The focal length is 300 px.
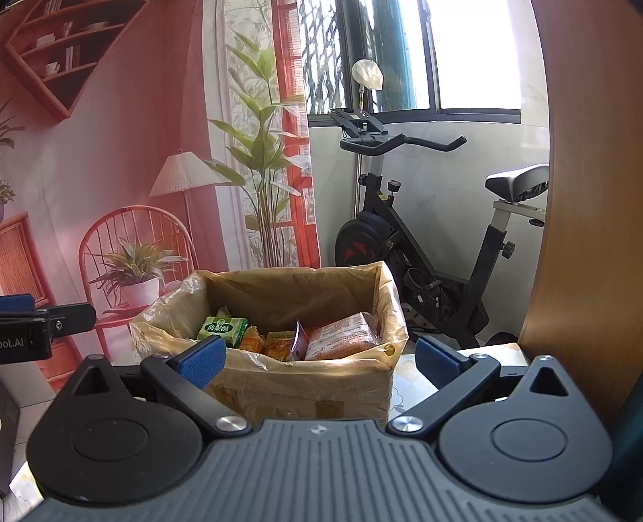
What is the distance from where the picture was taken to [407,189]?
1.413 m

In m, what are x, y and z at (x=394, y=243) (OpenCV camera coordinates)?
(0.305, -0.085, 1.186)

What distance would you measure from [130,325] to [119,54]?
0.860 meters

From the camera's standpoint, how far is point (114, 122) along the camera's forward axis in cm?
66.4

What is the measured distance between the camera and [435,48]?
1121 mm

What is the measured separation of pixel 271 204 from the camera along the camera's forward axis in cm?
106.5

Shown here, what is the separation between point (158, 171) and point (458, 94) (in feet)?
4.302

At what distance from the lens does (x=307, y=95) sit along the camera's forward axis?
4.865 ft

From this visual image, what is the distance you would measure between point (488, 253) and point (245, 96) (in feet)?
3.132

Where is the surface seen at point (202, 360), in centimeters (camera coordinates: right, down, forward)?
(-4.4, 3.6, 10.2)

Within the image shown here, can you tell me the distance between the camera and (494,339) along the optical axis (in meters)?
1.091

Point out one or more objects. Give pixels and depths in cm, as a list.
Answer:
- lined box [305, 386]: 25.6 cm

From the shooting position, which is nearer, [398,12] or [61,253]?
[61,253]

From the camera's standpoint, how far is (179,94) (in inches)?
29.66

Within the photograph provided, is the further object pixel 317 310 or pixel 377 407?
pixel 317 310

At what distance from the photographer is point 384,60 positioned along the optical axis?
142.2cm

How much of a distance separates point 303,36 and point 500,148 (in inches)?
48.00

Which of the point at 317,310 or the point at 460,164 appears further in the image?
the point at 460,164
